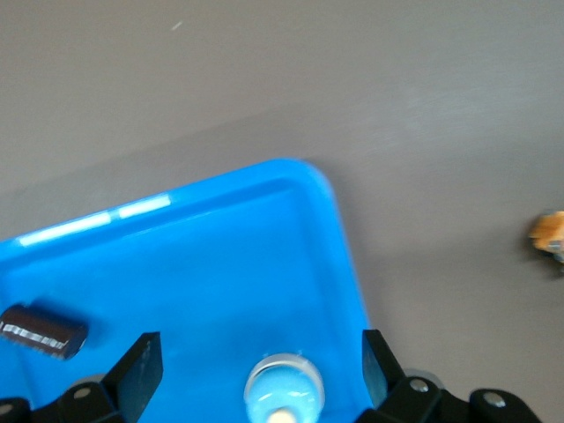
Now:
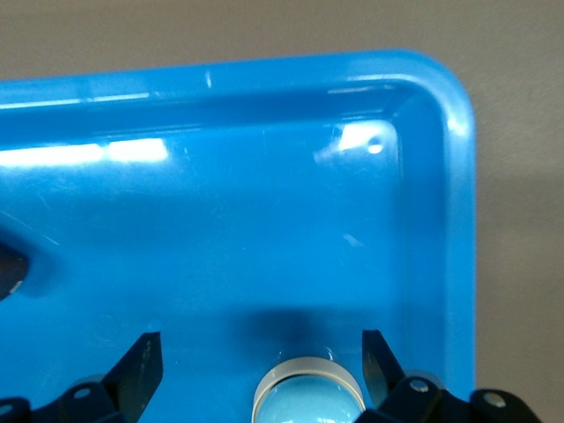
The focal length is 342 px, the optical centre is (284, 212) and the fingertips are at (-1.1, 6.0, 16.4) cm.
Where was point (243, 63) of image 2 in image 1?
[195, 183]
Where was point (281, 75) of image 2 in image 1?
[216, 186]
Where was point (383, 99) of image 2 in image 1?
[280, 183]
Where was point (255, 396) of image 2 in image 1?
[247, 385]
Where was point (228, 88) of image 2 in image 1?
[190, 198]
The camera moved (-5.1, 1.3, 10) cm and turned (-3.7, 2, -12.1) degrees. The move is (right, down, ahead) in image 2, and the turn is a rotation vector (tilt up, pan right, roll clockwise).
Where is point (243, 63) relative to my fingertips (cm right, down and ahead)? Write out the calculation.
Same point in image 1: (195, 183)
Lens distortion: small
Without the rotation = (195, 183) rotated by (3.7, -2, 12.1) degrees = (192, 141)
Shift in y = 141 - 63 = 78 px
Pixels from centre = 141 - 212 = -71 px
Depth = (focal length · move down - pixels from centre · move ahead) / shift = (342 · 1.3 - (-71) · 10) / 78 = (444.6 - (-710)) / 78 = 1154.6 / 78 = 14.8 cm
Right of the camera = (x - centre x) · depth / focal length = (243 - 284) · 14.8 / 342 = -1.8 cm
Down from the camera = (y - centre y) · depth / focal length = (63 - 212) · 14.8 / 342 = -6.4 cm
Offset = (right, down, depth) - fingertips = (-1.8, -6.4, 14.8) - (-1.1, 6.0, 16.4) = (-0.7, -12.4, -1.6) cm
If I closed now, would that point be between the fingertips? no
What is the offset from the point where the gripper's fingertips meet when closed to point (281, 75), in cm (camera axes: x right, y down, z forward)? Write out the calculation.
Same point in image 1: (216, 186)
Lens distortion: small
Without the rotation = (216, 186) rotated by (3.7, -2, 12.1) degrees = (212, 148)
Shift in y = 148 - 75 = 73 px
Pixels from centre = 148 - 212 = -64 px
Depth = (focal length · move down - pixels from centre · move ahead) / shift = (342 · 1.3 - (-64) · 10) / 73 = (444.6 - (-640)) / 73 = 1084.6 / 73 = 14.9 cm
Right of the camera = (x - centre x) · depth / focal length = (281 - 284) · 14.9 / 342 = -0.1 cm
Down from the camera = (y - centre y) · depth / focal length = (75 - 212) · 14.9 / 342 = -6.0 cm
Offset = (right, down, depth) - fingertips = (-0.1, -6.0, 14.9) - (-1.1, 6.0, 16.4) = (1.0, -12.0, -1.5) cm
If I closed now, would that point be between the fingertips? no
